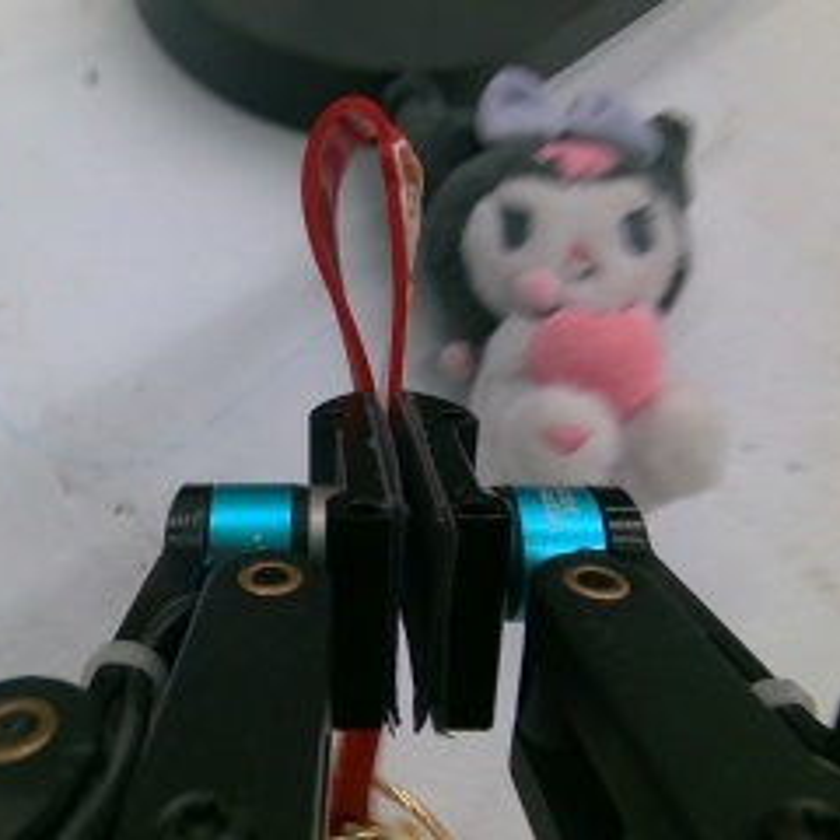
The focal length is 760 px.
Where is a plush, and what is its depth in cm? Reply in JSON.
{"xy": [554, 243], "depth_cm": 17.3}
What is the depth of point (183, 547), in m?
0.09
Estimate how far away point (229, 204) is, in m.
0.23
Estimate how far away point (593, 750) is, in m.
0.06
